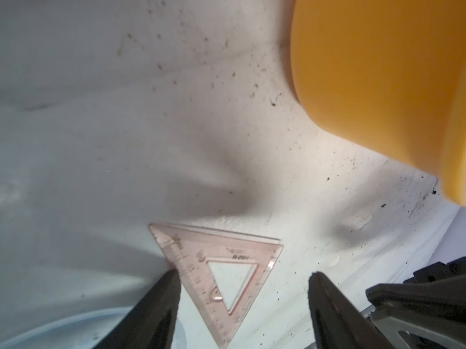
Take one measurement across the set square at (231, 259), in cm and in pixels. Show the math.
True span ≈ 5.5 cm
Edges: (185, 288), (270, 237)
Apparent span = sqrt((270 - 185)^2 + (288 - 237)^2) = 99 px
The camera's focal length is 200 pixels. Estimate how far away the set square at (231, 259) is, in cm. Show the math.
Depth = focal length * true span / apparent span = 200 * 5.5 / 99 = 11.1 cm
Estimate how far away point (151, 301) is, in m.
0.073
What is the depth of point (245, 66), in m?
0.077
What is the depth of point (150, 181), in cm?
7.4
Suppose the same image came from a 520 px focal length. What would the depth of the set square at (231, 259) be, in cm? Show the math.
Depth = focal length * true span / apparent span = 520 * 5.5 / 99 = 28.9 cm
